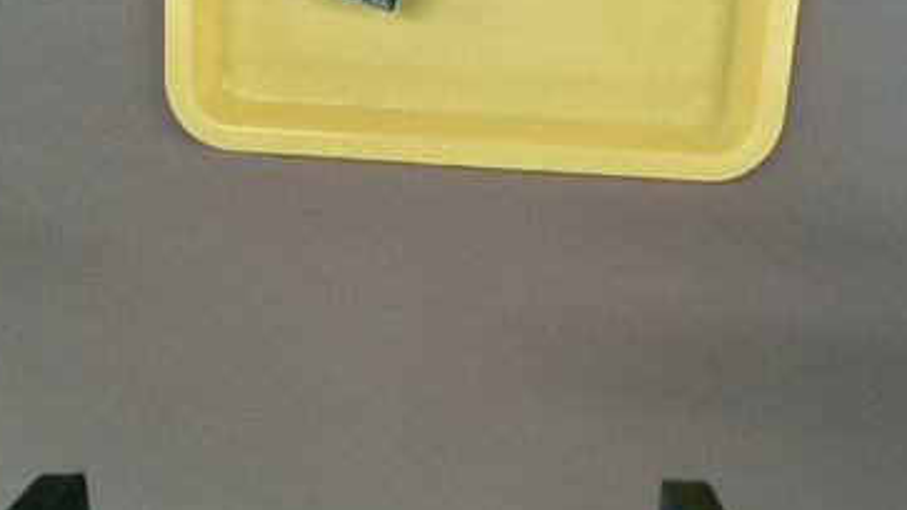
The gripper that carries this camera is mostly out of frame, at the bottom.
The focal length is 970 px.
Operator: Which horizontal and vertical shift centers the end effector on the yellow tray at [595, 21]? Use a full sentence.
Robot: For a straight-on approach to the yellow tray, shift the end effector 9.5 cm to the right and 8.7 cm up.
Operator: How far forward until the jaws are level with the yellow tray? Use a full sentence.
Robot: For the fingertips to be even with the yellow tray, the arm must advance 38.2 cm.
